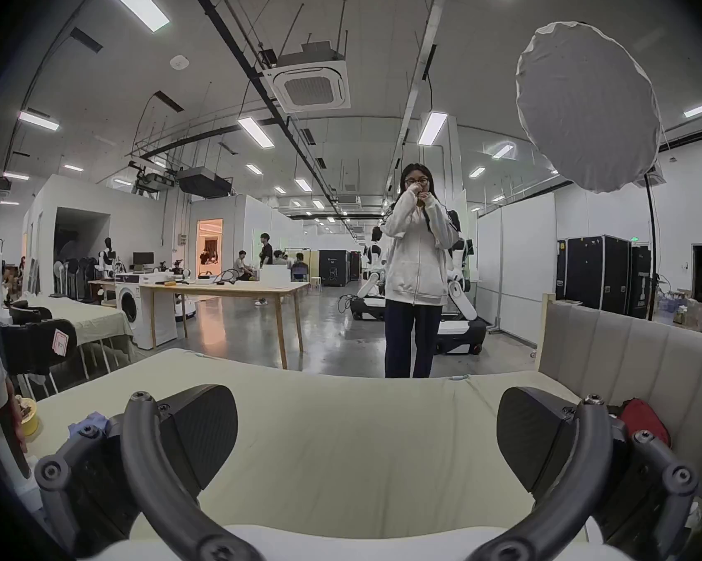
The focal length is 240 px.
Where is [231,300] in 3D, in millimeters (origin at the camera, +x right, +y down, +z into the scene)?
(-3039, 520, 5491)

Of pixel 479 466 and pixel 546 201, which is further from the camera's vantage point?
pixel 546 201

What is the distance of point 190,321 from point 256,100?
435.3 centimetres

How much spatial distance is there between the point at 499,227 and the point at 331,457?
11.403 feet

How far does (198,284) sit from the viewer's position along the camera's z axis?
199.3 cm

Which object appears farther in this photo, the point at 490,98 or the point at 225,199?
the point at 225,199

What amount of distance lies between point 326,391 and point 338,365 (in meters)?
1.388

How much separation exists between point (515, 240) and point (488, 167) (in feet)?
17.200

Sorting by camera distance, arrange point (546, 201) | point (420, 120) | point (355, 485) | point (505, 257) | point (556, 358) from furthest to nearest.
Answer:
point (420, 120), point (505, 257), point (546, 201), point (556, 358), point (355, 485)

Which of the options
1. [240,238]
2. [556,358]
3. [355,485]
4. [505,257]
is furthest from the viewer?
[240,238]

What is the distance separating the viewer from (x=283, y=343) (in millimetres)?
1883

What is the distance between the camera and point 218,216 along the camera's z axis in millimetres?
6543

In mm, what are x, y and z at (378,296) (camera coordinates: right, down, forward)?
(456, 275, 3911)

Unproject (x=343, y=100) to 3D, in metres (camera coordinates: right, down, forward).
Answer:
(-0.158, -2.550, 2.710)

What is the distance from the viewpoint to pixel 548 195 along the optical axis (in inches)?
73.34

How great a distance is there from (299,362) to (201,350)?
118.4cm

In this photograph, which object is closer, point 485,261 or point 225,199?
point 485,261

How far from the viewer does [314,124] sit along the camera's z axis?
572.8 centimetres

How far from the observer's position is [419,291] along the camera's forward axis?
4.443 ft

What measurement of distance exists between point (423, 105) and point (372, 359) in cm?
590.5

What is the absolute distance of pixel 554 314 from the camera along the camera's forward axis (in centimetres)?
77.8

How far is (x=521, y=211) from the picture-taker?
237.6 centimetres

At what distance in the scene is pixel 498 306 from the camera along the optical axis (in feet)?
9.653
